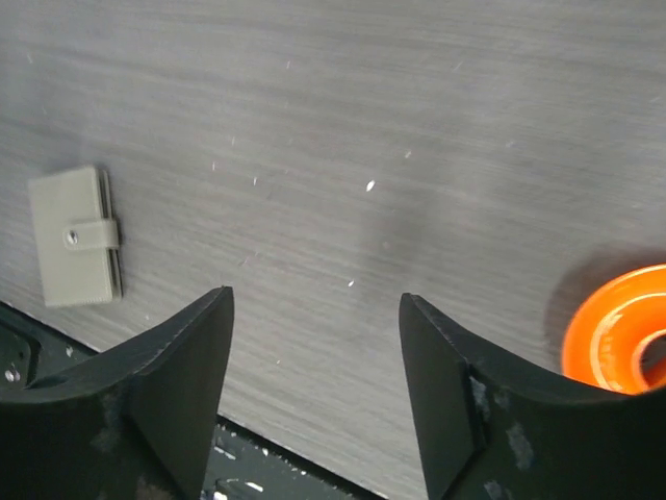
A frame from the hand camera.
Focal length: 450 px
Query: Please report the distance between the lens and point <203, 304>. In centimeters, please. A rough figure will do.
Result: 13 cm.
Query: Please report the distance between the lens and point <145, 182>. In centimeters, please. A rough figure will do.
Result: 33 cm.
Query: Please report the distance between the lens and point <515, 464>. In centimeters, please. A rough figure will do.
Result: 6 cm.
Query: Please report the distance between the lens and point <413, 434>. In centimeters, please. A rough figure will do.
Result: 28 cm.
Query: Please report the distance between the lens and point <339, 75>. In centimeters, please. A rough figure will do.
Result: 27 cm.
Query: Please report the distance between the lens and point <566, 252>. In centimeters, please. A rough figure will do.
Result: 24 cm.
Query: How far apart, point to point, are point <515, 464> and point <498, 235>, in centimeters? A rough figure will do.
Result: 21 cm.
